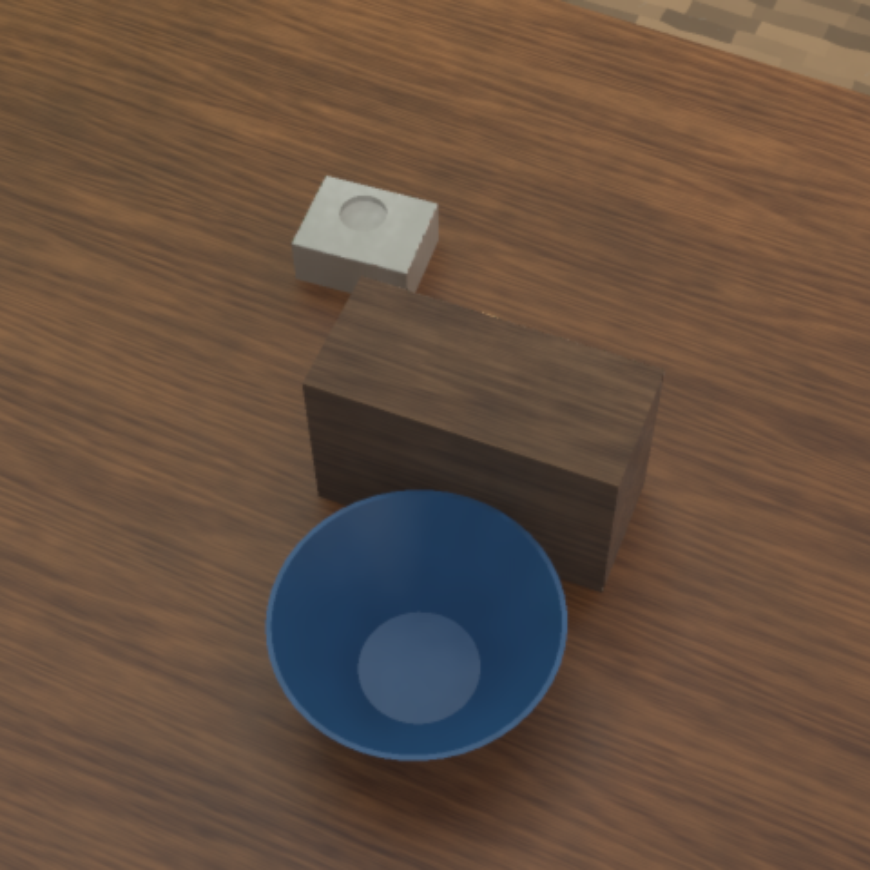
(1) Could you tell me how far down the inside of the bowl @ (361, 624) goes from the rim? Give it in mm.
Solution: 54
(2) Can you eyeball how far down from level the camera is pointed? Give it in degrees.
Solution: 56
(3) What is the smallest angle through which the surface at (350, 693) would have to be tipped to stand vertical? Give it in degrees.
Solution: 36
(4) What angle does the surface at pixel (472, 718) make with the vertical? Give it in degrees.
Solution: 36
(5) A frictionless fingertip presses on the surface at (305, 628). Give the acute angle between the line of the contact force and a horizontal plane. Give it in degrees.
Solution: 36
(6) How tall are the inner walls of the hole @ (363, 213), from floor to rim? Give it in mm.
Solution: 5
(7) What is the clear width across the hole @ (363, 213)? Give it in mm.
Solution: 28
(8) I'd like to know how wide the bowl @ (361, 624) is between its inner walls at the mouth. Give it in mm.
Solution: 140
